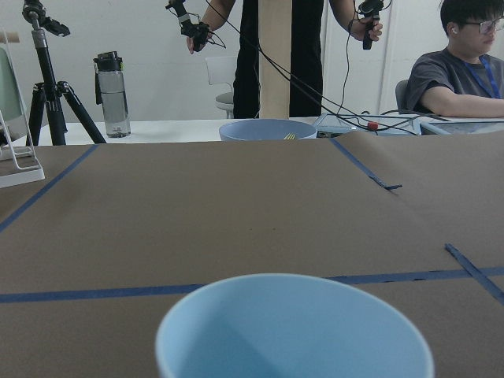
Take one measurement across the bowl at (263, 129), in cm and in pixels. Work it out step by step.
Physical span ≈ 19.7 cm
Edges: (219, 129), (316, 129)
Span in the image = 316 - 219 = 97 px
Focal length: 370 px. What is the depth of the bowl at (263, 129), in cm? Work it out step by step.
Distance from the camera = focal length · physical span / span in the image = 370 · 19.7 / 97 = 75.1 cm
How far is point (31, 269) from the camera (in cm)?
28.7
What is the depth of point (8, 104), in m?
0.465
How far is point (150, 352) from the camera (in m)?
0.211
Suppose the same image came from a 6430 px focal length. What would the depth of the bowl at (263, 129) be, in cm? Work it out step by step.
Distance from the camera = focal length · physical span / span in the image = 6430 · 19.7 / 97 = 1305.9 cm
